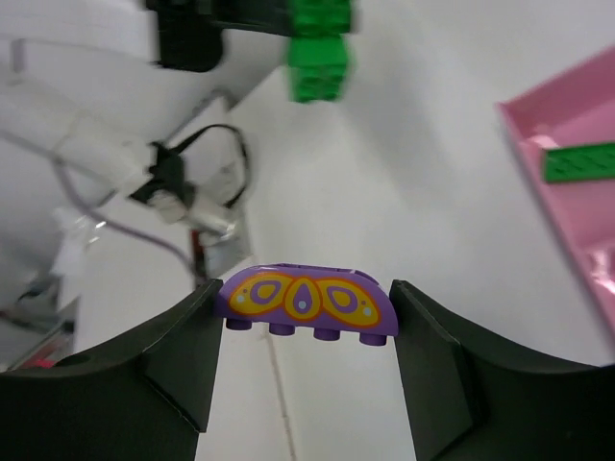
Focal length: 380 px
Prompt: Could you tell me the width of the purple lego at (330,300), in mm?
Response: I'd say 20 millimetres.

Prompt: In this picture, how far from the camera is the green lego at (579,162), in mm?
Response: 330 millimetres from the camera.

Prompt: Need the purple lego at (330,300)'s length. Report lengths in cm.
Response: Maybe 5.9 centimetres.

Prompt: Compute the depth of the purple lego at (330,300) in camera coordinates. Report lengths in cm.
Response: It's 12.5 centimetres away.

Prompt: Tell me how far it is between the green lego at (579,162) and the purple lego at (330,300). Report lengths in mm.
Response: roughly 319 millimetres

